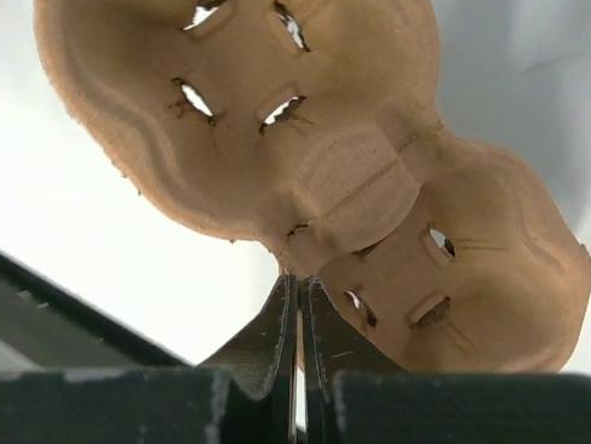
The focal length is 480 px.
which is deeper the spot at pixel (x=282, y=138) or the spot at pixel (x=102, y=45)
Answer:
spot at pixel (x=282, y=138)
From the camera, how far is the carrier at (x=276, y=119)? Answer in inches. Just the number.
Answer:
6.4
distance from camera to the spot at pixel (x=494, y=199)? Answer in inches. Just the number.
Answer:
6.2
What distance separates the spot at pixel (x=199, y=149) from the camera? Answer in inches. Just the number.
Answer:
5.9
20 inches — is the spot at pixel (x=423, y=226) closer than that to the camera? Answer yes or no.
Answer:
Yes
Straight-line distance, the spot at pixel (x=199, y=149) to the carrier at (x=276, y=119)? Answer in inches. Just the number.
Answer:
1.2
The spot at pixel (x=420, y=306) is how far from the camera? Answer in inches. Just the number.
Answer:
6.9
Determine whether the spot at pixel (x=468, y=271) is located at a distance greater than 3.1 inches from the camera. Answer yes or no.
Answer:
Yes
